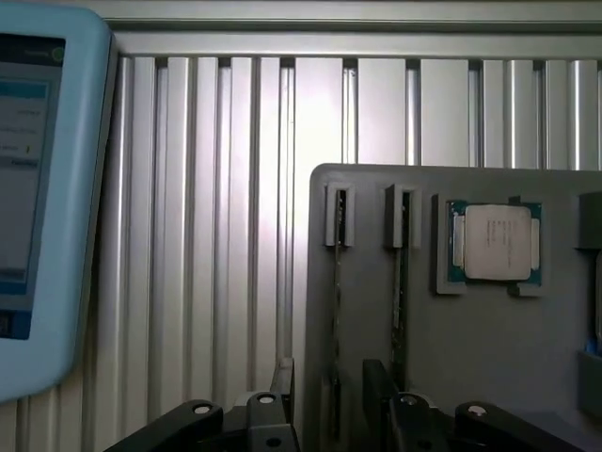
The real-world width of the square chip is close to 5.1 centimetres.
The segment joining the square chip located at (493,242) and the slatted desk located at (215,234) has a length of 16.2 centimetres.
The z-distance from the camera to the ram is 21.5 centimetres.
